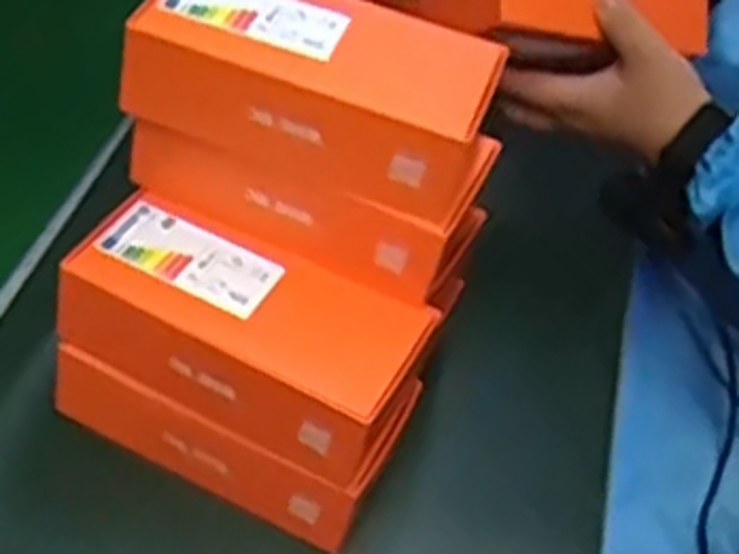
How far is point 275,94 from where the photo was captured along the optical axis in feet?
2.02

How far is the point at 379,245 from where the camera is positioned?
0.66 metres

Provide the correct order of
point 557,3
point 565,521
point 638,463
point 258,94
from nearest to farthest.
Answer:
point 258,94
point 565,521
point 557,3
point 638,463

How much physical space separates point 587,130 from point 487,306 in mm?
155

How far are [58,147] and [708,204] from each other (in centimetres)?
48.5

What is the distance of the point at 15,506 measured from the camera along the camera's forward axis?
2.074 ft

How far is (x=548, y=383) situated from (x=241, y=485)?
0.731 ft

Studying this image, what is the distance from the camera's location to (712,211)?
0.80 metres

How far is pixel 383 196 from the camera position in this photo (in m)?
0.64

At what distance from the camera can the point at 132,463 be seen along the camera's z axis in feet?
2.24

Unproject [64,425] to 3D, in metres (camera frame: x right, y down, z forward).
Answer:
(-0.175, 0.085, 0.690)

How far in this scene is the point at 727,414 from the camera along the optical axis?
37.20 inches

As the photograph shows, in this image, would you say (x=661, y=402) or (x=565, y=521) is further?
(x=661, y=402)

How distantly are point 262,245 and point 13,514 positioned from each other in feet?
0.65

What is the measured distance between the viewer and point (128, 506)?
65.5cm

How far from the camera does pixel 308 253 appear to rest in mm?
675

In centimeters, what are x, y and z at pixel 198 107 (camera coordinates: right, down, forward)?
(-9.0, -8.9, 63.5)

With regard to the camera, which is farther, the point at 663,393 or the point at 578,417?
the point at 663,393

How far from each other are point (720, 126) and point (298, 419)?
363 millimetres

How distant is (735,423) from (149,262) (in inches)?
19.71

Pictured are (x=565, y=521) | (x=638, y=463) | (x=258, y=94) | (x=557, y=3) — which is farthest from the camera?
(x=638, y=463)

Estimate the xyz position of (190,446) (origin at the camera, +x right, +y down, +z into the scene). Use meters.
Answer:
(-0.100, 0.094, 0.674)

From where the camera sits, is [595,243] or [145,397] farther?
[595,243]
